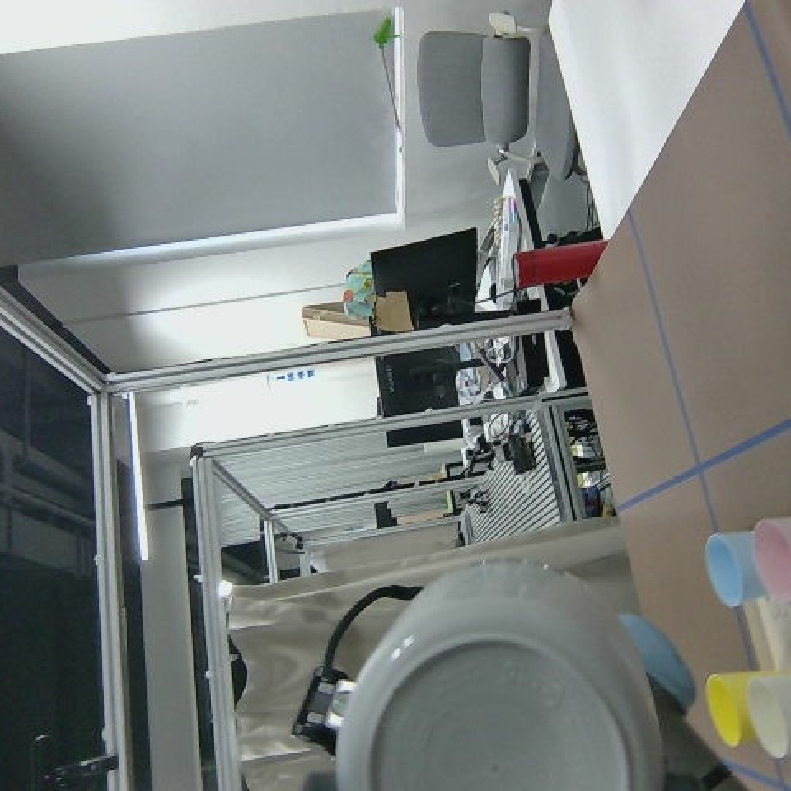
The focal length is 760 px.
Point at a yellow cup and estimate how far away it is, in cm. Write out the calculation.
Position in the image: (727, 688)
Opposite edges: (740, 673), (745, 741)
Span in the image = √((745 − 740)² + (741 − 673)²) = 68 px
True span ≈ 7.2 cm
Depth = focal length × true span / span in the image = 760 × 7.2 / 68 = 80.5 cm
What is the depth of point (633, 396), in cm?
124.4
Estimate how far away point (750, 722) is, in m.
0.844
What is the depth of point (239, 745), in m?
1.817
